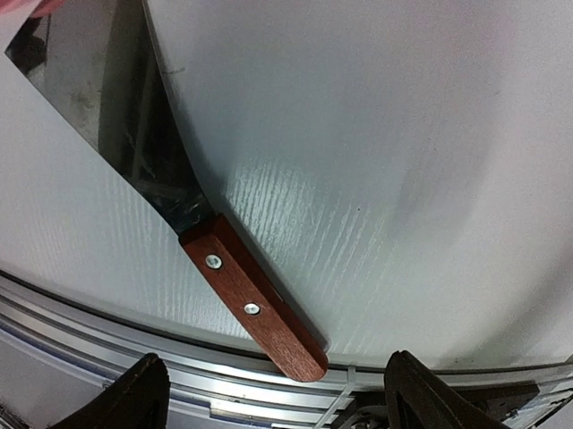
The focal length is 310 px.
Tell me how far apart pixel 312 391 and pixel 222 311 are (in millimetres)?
88

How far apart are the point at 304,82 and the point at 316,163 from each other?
0.031 m

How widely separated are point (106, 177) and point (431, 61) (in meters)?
0.143

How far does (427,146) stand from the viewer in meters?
0.111

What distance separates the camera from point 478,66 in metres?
0.093

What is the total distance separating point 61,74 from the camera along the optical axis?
101 mm

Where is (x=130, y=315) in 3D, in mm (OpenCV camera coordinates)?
(-95, 64, 172)

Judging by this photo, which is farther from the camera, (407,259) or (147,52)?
(407,259)

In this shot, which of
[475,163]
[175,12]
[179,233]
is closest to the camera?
[175,12]

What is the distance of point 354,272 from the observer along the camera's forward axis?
14.3 cm

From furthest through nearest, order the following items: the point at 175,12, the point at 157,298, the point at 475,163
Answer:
the point at 157,298
the point at 475,163
the point at 175,12

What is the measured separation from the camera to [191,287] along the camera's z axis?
155 millimetres

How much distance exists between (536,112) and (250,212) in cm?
13.7

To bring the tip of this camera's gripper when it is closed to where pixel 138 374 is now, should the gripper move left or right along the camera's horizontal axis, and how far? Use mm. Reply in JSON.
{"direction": "left", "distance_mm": 44}

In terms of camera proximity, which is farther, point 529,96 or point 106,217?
point 106,217

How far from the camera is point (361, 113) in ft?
0.351

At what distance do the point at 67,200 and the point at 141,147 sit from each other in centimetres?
5.7

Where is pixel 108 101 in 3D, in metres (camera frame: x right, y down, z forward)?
(-0.070, -0.047, 0.107)

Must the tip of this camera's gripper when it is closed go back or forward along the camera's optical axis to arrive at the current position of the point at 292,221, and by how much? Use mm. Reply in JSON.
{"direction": "forward", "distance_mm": 37}

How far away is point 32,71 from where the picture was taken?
0.325 ft

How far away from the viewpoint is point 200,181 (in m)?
0.124

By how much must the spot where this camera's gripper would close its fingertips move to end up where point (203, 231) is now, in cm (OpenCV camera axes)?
(-3.4, -4.5, 3.3)

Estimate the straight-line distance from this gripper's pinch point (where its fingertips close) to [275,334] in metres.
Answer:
0.055

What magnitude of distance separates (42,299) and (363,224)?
21.2 centimetres

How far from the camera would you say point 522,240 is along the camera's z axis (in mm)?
130

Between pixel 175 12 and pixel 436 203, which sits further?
pixel 436 203

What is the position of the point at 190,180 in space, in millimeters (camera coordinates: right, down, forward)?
(-37, -14, 123)
